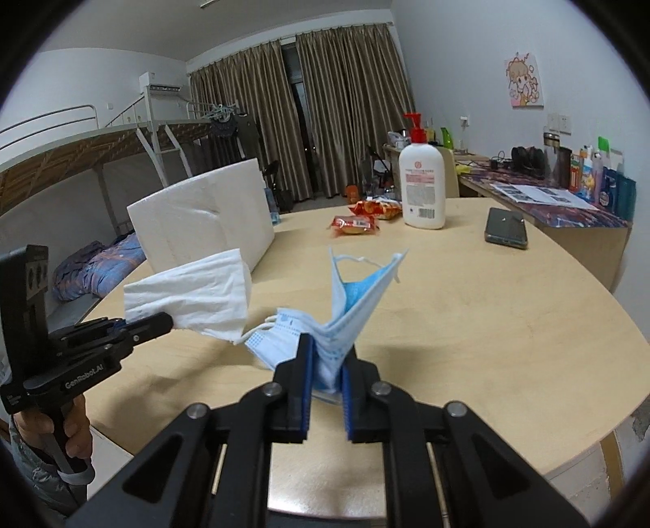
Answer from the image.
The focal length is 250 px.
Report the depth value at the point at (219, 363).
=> About 22 centimeters.
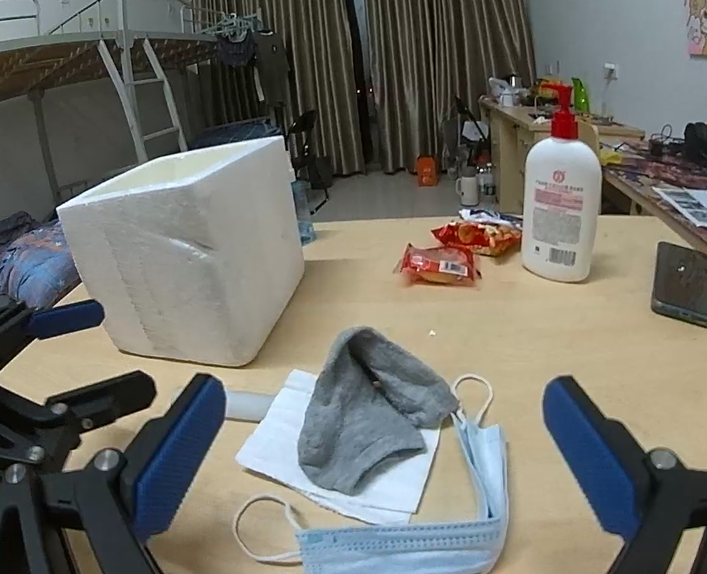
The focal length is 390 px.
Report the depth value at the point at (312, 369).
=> About 30 centimeters.
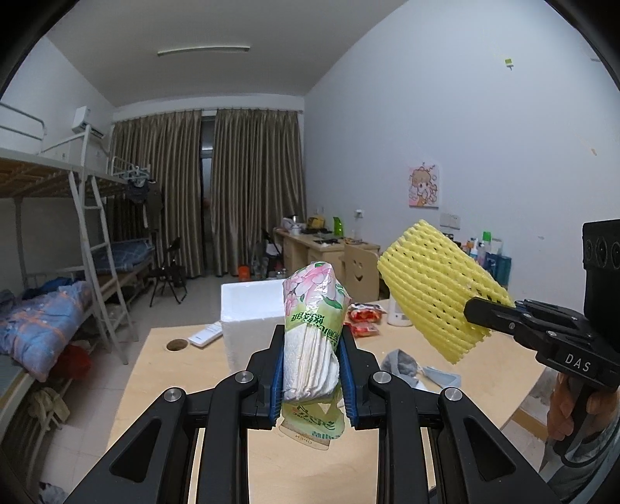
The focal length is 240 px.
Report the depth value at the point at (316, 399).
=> About 9 centimeters.
